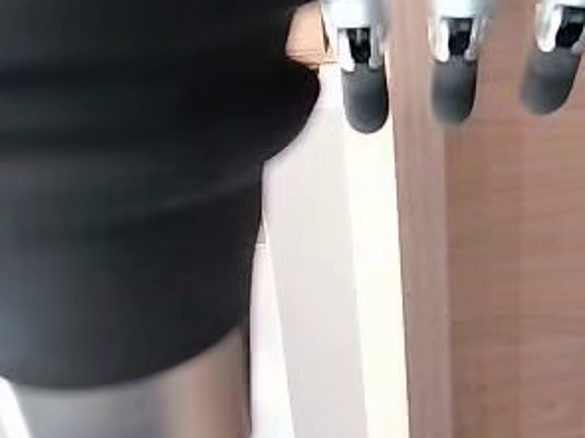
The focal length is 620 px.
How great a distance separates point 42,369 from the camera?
10.0cm

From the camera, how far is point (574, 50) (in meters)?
0.134

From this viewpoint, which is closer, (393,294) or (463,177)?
(393,294)

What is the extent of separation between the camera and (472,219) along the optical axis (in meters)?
0.525

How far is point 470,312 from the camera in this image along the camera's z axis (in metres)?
0.538

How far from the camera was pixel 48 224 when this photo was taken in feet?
0.294

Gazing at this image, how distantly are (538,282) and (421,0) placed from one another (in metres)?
0.400

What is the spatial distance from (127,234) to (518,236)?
0.488 metres

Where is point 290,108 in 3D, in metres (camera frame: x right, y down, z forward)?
(0.000, -0.017, 0.099)

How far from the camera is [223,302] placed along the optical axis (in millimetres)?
115

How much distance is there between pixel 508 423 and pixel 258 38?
558 millimetres

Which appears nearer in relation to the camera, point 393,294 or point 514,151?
point 393,294

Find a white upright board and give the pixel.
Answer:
(324,375)

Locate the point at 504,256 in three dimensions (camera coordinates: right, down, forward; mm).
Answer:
(185, 33, 533)

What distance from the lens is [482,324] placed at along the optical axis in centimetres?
54.1

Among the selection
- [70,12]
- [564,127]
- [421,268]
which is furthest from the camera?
[564,127]

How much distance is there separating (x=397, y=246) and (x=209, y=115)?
13.2cm

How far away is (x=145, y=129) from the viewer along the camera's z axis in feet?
0.277
